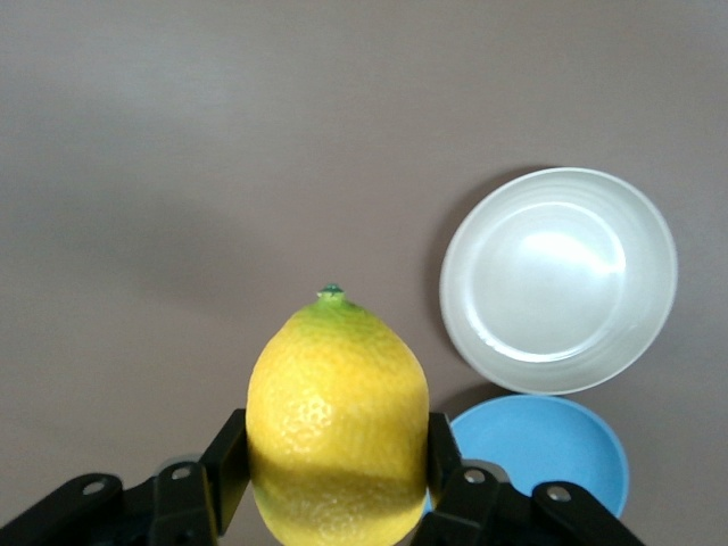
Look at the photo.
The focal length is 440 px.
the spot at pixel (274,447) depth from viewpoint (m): 0.123
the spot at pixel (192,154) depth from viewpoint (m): 0.376
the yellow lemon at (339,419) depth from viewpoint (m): 0.119
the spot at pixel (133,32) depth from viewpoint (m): 0.357
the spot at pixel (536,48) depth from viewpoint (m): 0.357
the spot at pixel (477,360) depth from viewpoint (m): 0.392
